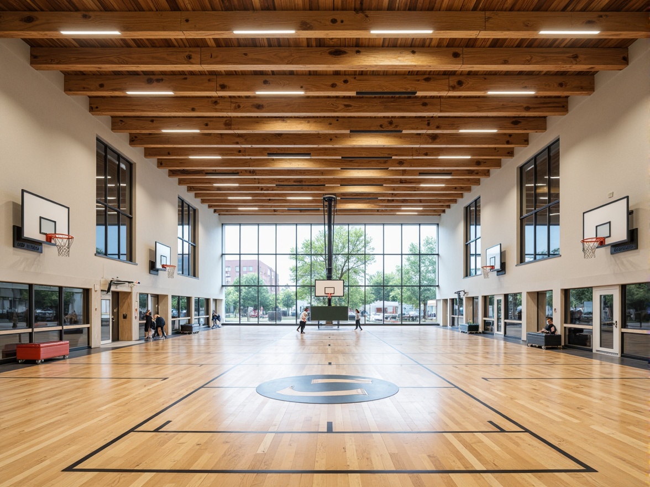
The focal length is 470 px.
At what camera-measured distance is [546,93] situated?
12.5 m

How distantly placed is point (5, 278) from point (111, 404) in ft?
18.5

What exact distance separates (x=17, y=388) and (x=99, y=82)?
8.15 metres

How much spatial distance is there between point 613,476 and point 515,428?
1.49 metres

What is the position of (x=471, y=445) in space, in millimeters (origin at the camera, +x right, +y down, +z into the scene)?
(1523, 2096, 4863)

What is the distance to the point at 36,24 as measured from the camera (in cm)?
930

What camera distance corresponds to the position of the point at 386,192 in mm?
25172

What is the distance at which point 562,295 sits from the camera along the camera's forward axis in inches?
591

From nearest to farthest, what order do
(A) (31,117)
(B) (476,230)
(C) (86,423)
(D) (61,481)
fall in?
1. (D) (61,481)
2. (C) (86,423)
3. (A) (31,117)
4. (B) (476,230)

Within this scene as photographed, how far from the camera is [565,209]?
14828mm

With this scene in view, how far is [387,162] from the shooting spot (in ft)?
63.5

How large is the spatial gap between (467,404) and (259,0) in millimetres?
8021

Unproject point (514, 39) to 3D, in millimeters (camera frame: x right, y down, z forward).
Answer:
(4257, -4580, 10539)

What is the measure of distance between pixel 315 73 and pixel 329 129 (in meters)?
3.21

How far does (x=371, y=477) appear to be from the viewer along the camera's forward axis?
4008mm

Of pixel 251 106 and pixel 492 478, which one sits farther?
pixel 251 106

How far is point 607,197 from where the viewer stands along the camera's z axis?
12.3m

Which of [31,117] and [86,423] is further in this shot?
[31,117]

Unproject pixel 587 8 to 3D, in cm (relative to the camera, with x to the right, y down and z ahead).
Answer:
(524, -468, 935)

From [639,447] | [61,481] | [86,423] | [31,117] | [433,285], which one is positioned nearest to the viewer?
[61,481]

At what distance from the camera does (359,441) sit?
197 inches

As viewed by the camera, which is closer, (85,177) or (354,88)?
(354,88)

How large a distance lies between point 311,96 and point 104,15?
5704 millimetres
